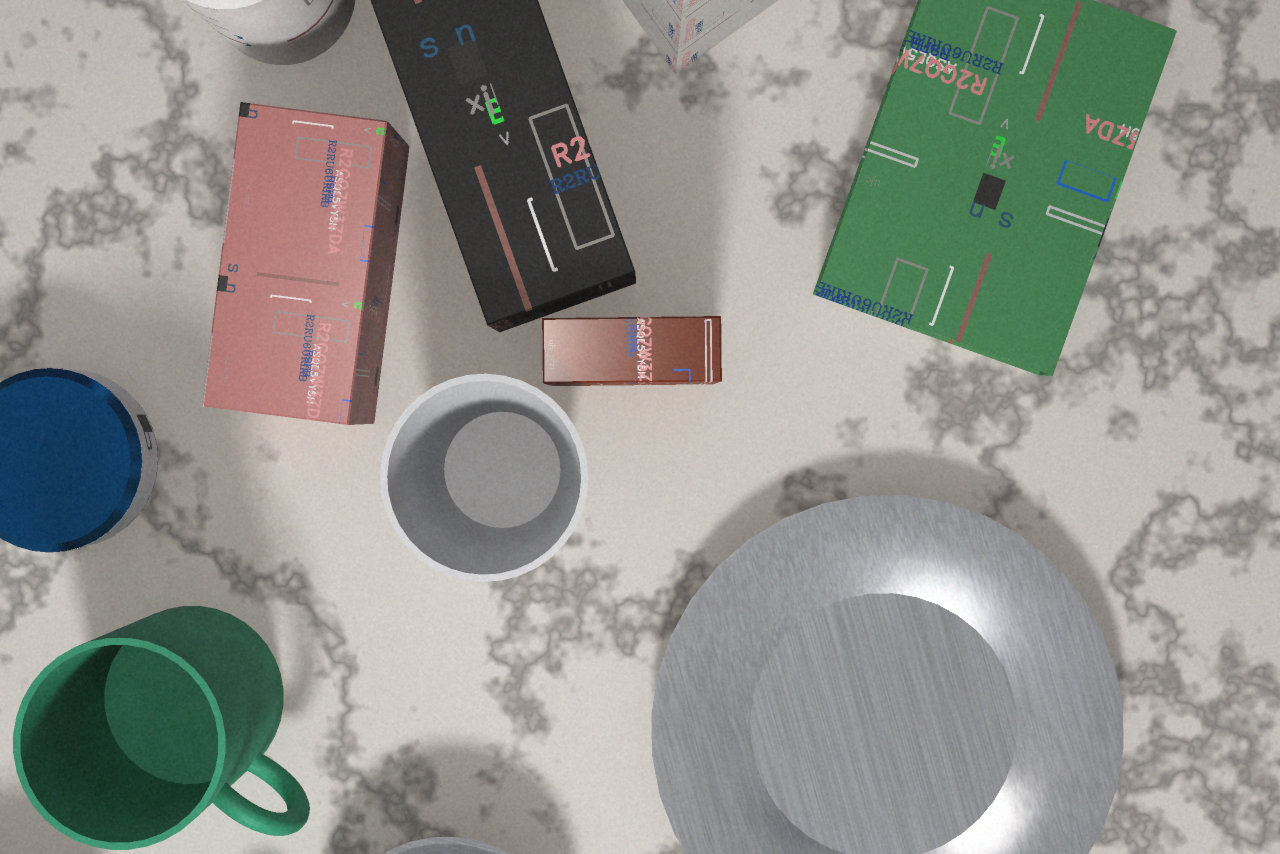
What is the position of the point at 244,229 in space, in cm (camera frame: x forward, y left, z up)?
(74.4, 17.2, 8.6)

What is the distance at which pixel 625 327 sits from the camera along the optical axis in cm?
73.2

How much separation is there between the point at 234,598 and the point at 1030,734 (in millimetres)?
385

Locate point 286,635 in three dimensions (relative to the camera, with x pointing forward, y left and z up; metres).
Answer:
(0.819, 0.169, -0.100)

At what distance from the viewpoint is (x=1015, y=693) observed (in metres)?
0.815

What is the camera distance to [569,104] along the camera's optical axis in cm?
74.9

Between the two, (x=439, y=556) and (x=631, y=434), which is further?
(x=631, y=434)

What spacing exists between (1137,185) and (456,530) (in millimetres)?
362

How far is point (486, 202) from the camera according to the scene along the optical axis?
0.749 metres

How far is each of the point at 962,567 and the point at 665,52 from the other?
0.279 meters

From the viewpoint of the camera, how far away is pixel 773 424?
81.8cm

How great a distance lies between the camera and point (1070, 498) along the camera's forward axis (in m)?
0.819

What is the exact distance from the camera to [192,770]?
0.816 metres

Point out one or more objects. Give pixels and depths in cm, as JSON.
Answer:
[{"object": "box", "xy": [306, 265], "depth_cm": 74.4}, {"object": "mug", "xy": [155, 731], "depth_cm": 81.6}]

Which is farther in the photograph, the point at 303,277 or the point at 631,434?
the point at 631,434

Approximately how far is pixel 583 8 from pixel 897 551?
0.298m

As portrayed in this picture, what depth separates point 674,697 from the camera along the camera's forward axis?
0.805 m
